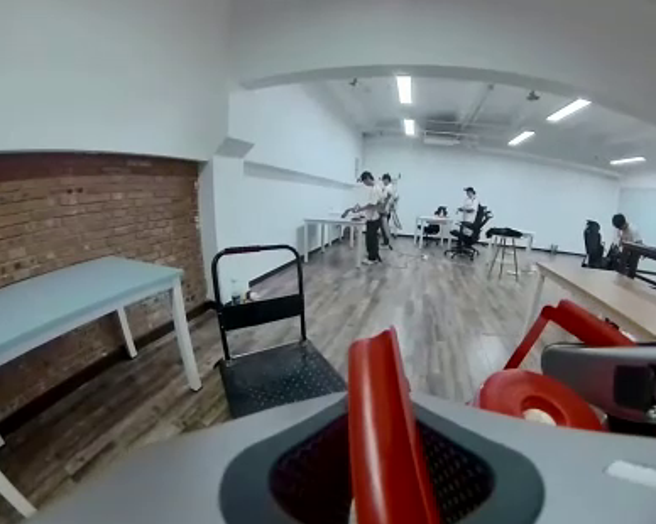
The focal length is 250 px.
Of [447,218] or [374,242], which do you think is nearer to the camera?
[374,242]

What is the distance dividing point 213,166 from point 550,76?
2758 mm

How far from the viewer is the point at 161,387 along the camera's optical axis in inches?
53.93

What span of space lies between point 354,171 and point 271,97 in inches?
157.71

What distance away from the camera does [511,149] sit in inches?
211.92

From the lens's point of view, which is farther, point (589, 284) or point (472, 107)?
point (472, 107)

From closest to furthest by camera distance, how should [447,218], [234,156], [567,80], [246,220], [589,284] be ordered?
[589,284] → [567,80] → [234,156] → [246,220] → [447,218]

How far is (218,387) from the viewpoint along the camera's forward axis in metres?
1.421

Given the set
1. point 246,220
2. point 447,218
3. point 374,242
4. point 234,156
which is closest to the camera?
point 234,156

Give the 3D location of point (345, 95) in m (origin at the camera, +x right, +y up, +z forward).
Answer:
(0.269, 3.350, 4.590)

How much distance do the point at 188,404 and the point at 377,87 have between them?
17.412 ft

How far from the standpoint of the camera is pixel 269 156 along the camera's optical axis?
302.3cm

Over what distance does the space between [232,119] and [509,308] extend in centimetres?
338.7

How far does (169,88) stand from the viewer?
60.79 inches

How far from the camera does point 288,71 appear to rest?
1807 millimetres

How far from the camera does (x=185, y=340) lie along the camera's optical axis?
1299mm

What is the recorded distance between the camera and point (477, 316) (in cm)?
226.5

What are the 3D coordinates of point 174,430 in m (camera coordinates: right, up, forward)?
(-0.804, -0.838, 1.082)

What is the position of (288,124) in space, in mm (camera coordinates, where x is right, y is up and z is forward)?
(-585, 1893, 3294)

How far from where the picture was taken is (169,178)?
1898mm

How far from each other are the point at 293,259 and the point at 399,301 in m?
2.009

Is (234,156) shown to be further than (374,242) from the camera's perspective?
No

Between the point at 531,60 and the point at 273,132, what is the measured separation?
2.787 meters
